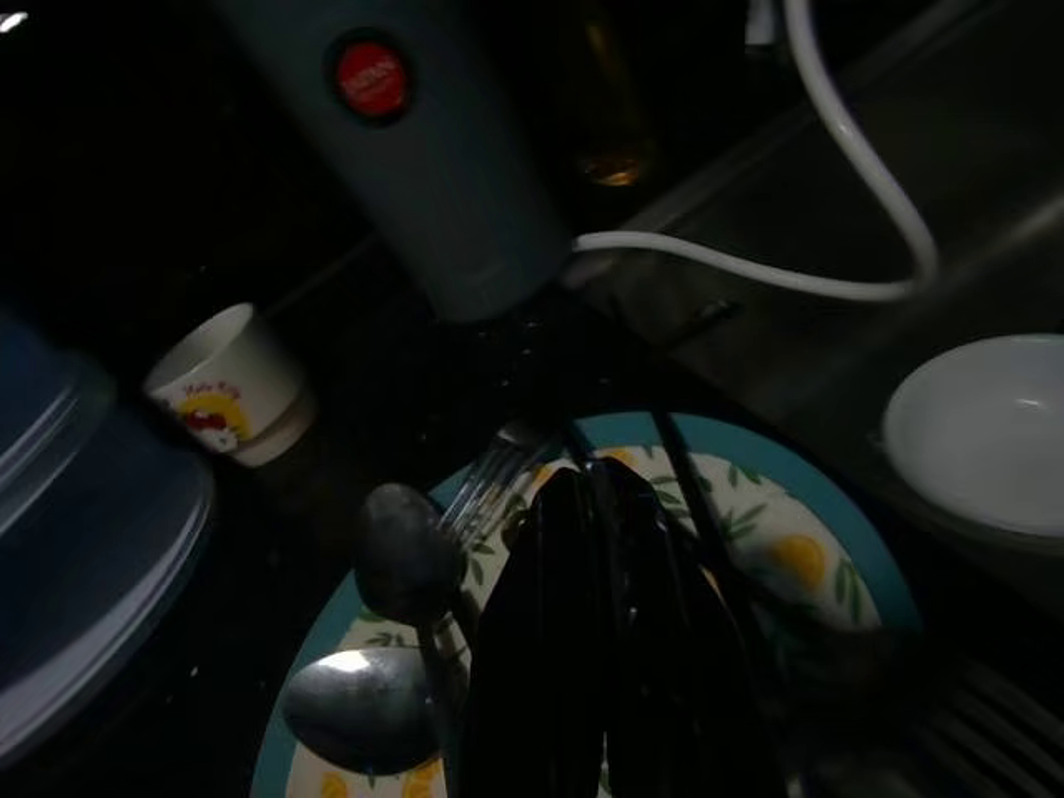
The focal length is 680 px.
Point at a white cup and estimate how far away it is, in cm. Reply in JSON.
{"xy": [225, 384], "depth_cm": 40.2}
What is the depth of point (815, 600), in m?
0.194
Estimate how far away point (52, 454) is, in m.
0.333
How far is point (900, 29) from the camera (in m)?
0.486
